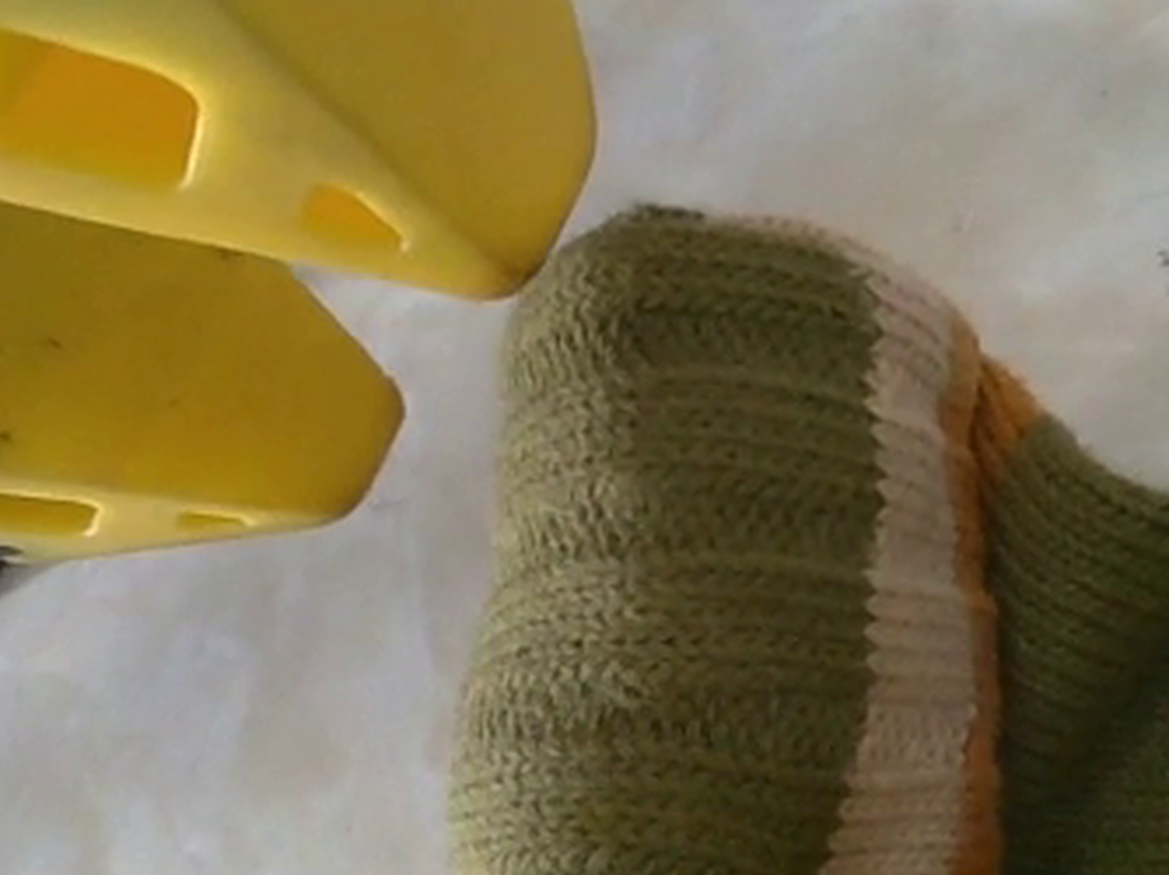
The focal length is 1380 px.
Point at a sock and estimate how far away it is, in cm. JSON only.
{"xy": [726, 722], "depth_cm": 8.5}
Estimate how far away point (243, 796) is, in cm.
17.7
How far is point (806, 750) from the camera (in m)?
0.086
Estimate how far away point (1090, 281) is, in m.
0.141
